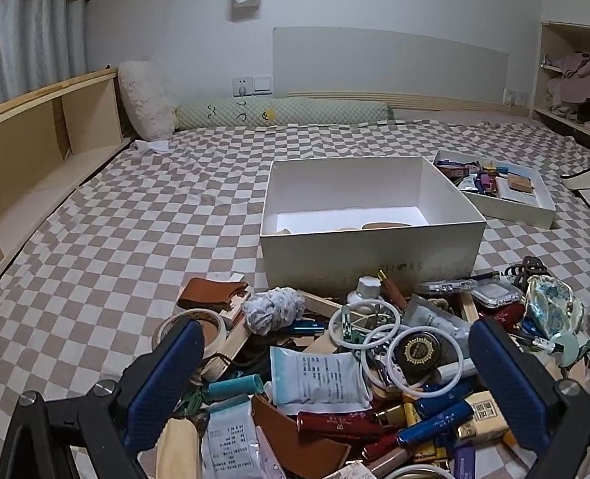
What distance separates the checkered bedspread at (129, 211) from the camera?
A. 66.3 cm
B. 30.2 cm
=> A
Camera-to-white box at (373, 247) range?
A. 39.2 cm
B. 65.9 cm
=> A
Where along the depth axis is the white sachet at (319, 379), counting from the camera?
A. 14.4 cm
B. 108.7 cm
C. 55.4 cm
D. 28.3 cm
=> D
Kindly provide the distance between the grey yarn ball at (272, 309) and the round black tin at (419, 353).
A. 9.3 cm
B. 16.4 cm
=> B
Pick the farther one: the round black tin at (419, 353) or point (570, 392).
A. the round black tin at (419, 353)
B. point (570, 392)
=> A
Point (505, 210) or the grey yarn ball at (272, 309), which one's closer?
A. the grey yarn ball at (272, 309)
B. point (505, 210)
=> A
